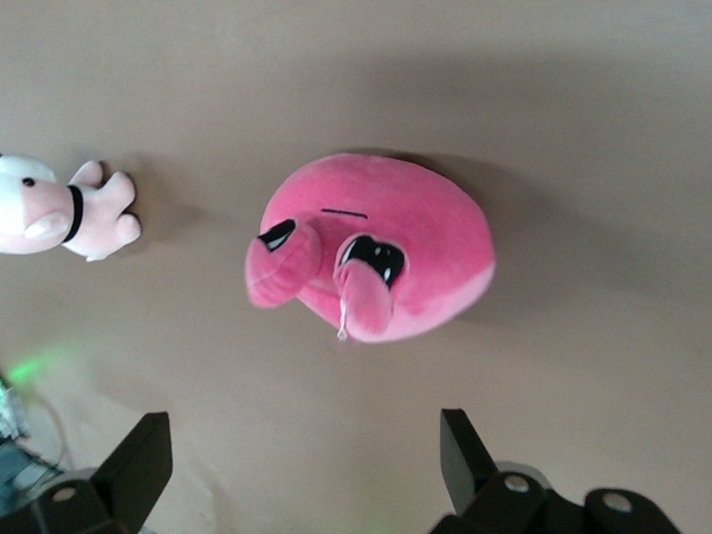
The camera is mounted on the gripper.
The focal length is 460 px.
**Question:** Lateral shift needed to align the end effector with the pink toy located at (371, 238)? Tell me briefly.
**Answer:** 0.03 m to the right, approximately.

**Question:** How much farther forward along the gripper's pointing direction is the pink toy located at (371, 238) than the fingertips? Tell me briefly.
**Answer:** Roughly 0.12 m ahead of the tips.

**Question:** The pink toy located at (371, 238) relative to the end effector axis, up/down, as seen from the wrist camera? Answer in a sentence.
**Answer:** Shift 0.05 m up to line up.

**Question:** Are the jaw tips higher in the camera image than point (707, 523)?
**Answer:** Yes.

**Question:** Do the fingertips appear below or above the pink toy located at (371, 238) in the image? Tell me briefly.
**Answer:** In the image, the fingertips are below the pink toy located at (371, 238).

